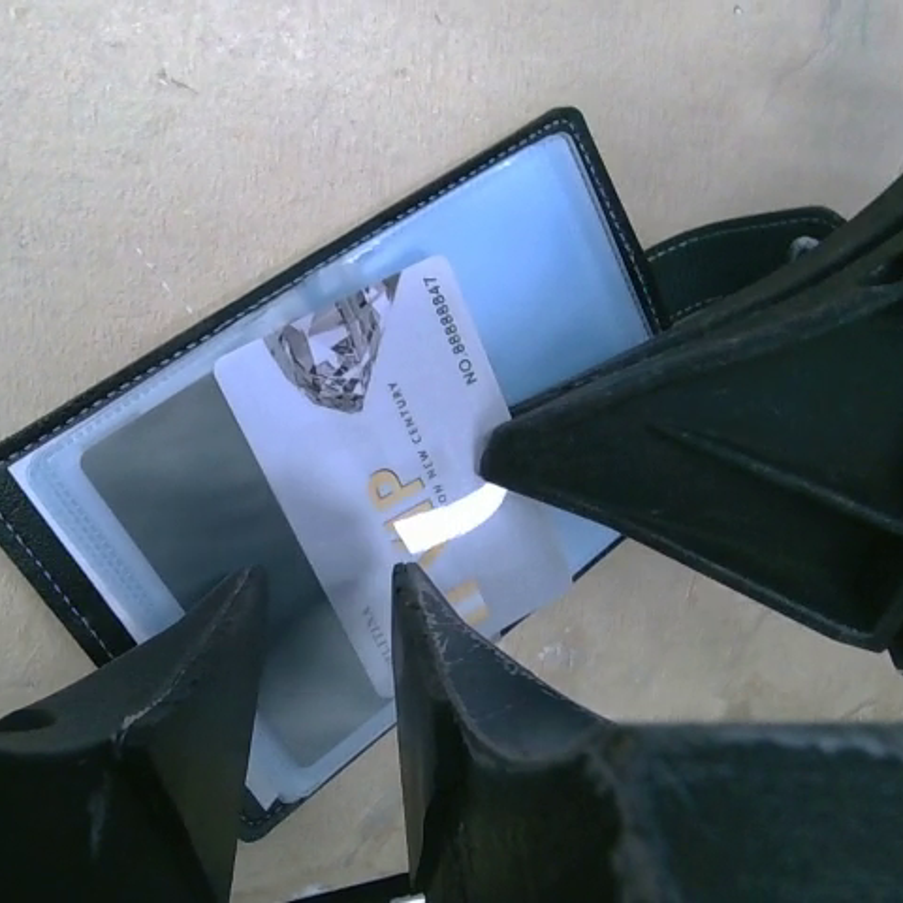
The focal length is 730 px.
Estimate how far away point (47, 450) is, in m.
0.136
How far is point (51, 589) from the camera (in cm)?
14.0
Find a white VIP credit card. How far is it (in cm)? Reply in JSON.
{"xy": [367, 405], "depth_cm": 15.5}
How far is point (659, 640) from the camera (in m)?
0.208
